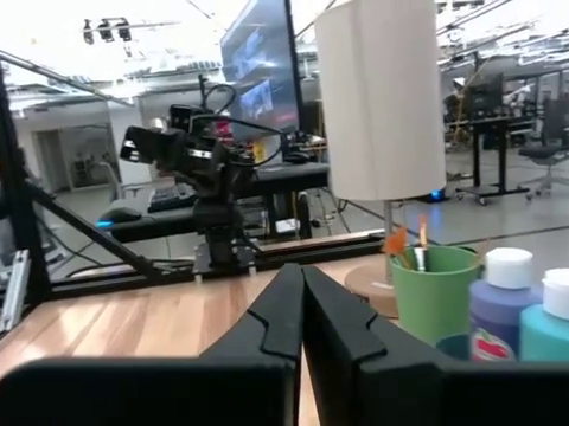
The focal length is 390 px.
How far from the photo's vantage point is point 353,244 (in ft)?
2.82

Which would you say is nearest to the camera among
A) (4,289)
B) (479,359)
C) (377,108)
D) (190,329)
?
(479,359)

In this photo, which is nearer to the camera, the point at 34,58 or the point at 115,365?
the point at 115,365

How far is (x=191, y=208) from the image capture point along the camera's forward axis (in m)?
1.24

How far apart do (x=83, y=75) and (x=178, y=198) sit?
4.15 metres

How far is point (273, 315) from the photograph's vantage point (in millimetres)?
73

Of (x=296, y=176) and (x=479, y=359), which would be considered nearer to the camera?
(x=479, y=359)

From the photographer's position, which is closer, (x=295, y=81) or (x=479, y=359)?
(x=479, y=359)

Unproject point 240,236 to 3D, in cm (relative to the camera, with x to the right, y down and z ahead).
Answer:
(-9.3, 4.8, 79.7)

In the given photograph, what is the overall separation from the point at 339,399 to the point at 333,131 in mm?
482

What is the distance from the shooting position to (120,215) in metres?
1.14

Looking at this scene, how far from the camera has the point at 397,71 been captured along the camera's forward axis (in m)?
0.47

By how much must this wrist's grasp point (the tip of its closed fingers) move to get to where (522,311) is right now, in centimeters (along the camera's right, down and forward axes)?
(15.3, 4.7, 15.2)

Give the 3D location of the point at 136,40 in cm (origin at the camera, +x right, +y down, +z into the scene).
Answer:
(-181.5, -211.9, 463.7)

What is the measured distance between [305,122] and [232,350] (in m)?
1.05

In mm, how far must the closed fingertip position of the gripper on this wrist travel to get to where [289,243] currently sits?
803

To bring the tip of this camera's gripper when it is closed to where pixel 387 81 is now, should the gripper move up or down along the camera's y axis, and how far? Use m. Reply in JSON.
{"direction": "up", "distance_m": 0.178}

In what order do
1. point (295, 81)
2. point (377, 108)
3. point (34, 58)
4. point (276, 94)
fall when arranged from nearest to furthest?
1. point (377, 108)
2. point (295, 81)
3. point (276, 94)
4. point (34, 58)

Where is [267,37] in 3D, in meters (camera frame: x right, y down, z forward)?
(-0.051, -0.516, 1.129)

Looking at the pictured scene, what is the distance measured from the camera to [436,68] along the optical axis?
0.49 meters

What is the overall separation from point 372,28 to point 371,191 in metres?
0.20

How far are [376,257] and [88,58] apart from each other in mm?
4916

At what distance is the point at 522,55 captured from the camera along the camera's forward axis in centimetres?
494.9

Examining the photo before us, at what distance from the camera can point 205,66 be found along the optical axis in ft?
16.21

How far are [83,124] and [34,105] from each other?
0.58 m

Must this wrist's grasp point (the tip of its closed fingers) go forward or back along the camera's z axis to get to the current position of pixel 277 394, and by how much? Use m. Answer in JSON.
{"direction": "back", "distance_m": 0.074}

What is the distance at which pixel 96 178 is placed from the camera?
15.531 ft
